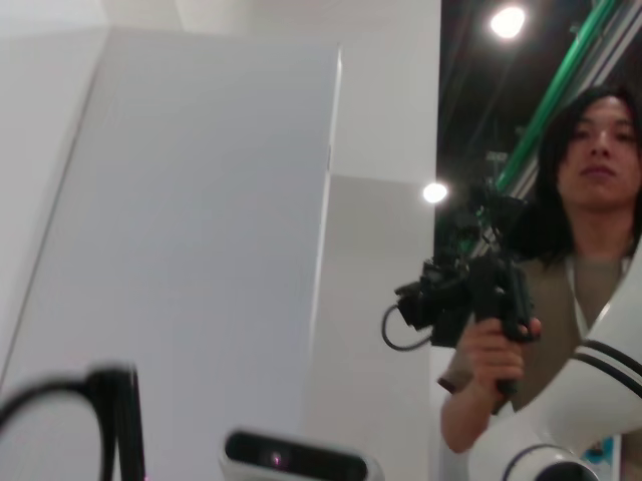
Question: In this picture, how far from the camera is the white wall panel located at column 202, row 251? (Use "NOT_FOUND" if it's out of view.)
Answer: 80.2 cm

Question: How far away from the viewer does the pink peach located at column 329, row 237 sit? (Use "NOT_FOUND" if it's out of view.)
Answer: NOT_FOUND

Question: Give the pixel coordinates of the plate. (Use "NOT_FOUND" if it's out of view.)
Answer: NOT_FOUND

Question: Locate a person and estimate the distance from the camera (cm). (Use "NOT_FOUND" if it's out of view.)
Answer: column 591, row 251, 104.6 cm

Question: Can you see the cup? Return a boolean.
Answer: false

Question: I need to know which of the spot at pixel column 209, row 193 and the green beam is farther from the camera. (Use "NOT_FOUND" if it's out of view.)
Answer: the green beam

